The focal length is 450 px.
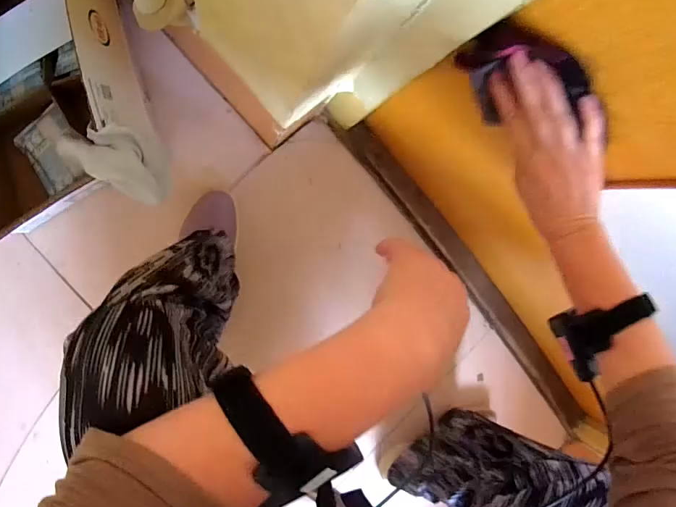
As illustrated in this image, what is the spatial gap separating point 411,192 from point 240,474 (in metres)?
0.599

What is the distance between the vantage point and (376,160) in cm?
71.9

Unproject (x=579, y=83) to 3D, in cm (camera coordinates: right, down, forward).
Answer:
(17.3, -13.6, 28.3)

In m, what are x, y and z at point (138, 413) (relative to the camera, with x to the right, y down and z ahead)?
(-0.110, 0.081, 0.213)

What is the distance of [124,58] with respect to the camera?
519 millimetres

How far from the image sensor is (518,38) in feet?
0.959

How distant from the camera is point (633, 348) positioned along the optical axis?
0.289 m

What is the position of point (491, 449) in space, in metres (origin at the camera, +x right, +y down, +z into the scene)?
(0.235, 0.301, 0.614)

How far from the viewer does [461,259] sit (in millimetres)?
742

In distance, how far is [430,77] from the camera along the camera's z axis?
42.7cm

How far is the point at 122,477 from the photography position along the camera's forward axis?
0.170 meters

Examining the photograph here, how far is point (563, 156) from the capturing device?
0.324m

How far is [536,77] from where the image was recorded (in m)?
0.303
